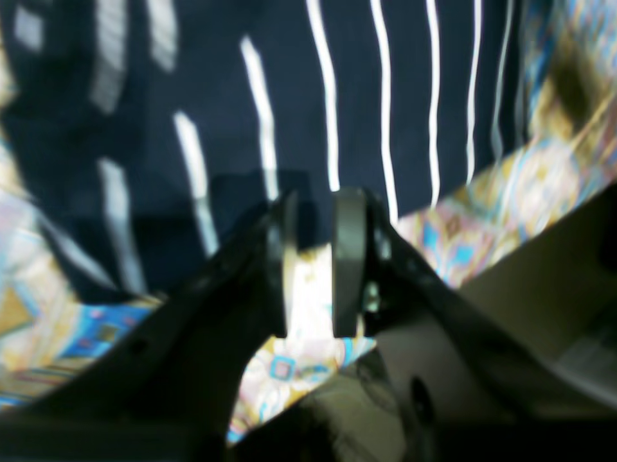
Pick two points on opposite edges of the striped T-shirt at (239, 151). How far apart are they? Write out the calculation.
Physical span ~ 27.7 cm
Opposite edges: (13, 151), (510, 151)
Apparent span = 510 - 13 = 497 px
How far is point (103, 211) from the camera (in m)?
0.150
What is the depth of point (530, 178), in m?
0.260
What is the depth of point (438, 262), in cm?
22.6
